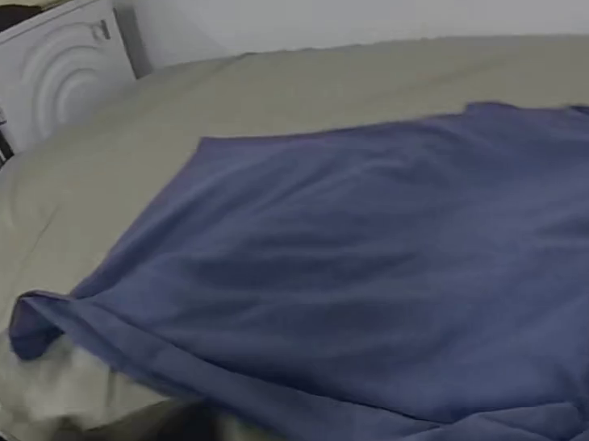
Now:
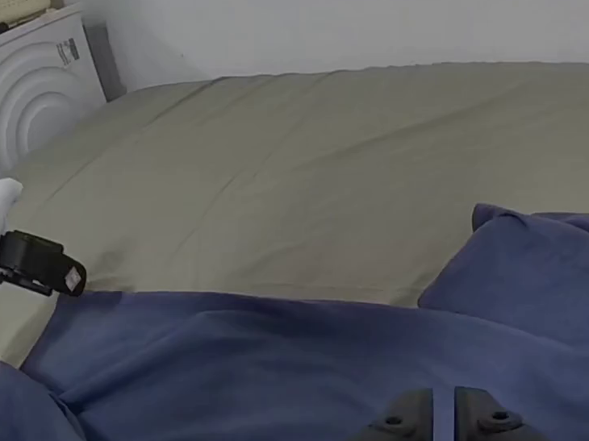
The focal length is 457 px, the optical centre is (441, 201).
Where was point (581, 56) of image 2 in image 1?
[573, 29]
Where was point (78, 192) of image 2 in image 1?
[121, 146]
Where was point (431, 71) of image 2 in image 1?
[435, 42]
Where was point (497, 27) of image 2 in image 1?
[496, 3]
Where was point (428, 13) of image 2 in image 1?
out of view
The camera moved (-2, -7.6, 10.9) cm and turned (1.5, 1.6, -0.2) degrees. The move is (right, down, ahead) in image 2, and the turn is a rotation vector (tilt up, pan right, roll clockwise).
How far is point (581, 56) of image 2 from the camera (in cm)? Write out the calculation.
In image 1: (573, 29)
Lens distortion: too large to triangulate
Estimated depth ≈ 104.9 cm
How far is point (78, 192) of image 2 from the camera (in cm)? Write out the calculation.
In image 1: (121, 146)
Lens distortion: too large to triangulate
Estimated depth ≈ 64.3 cm
